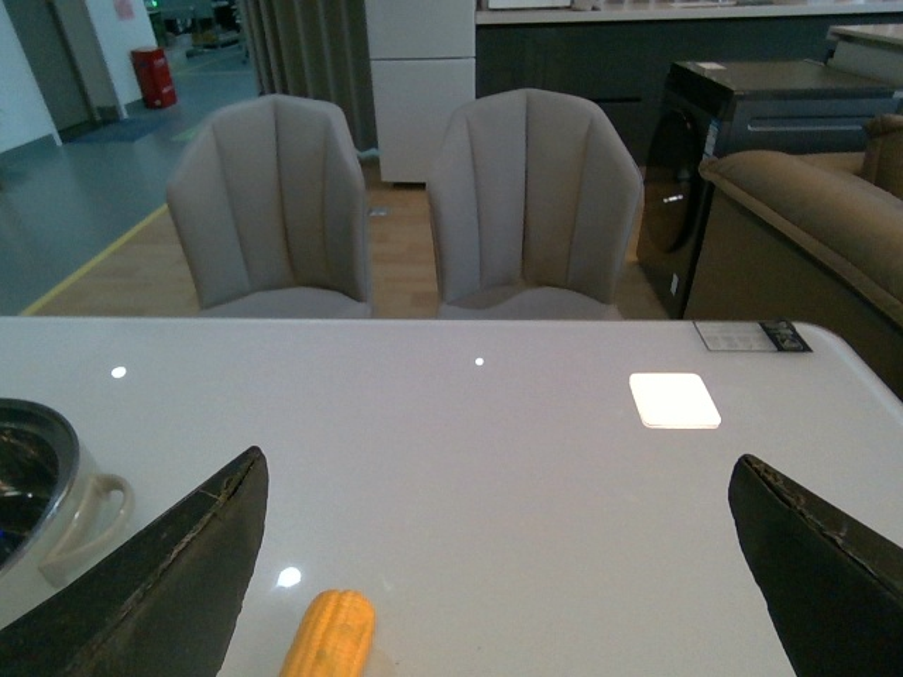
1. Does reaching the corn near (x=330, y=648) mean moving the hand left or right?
left
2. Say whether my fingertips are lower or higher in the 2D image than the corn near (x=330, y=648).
higher
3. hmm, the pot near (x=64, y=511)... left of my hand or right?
left
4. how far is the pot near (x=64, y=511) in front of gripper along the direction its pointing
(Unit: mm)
184
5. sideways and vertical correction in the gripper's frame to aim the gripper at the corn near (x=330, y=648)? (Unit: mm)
86 to the left / 279 down
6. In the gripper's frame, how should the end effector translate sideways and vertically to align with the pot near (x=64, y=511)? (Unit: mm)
262 to the left / 207 down
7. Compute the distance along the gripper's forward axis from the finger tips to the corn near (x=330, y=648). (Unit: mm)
137
